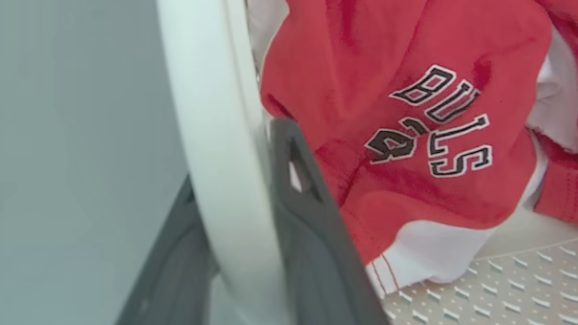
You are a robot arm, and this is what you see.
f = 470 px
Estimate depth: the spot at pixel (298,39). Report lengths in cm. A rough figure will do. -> 15 cm
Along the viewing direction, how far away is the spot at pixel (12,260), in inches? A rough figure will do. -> 8 in
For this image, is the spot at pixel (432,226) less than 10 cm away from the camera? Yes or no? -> no
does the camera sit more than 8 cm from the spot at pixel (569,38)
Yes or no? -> yes
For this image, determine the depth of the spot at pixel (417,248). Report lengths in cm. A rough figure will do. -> 18 cm
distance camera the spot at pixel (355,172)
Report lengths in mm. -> 197 mm
